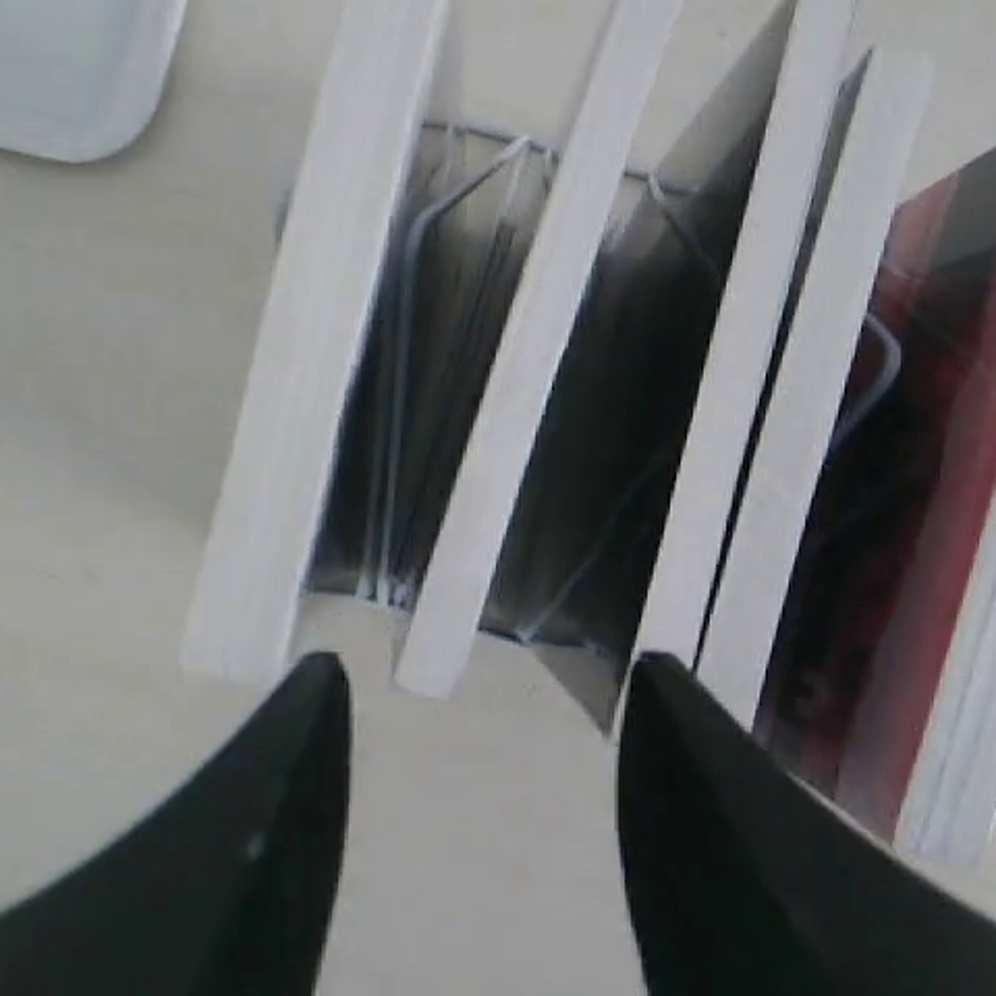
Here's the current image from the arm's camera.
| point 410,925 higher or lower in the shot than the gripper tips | lower |
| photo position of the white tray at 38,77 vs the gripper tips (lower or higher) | higher |
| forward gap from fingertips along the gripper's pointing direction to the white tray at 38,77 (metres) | 0.327 |
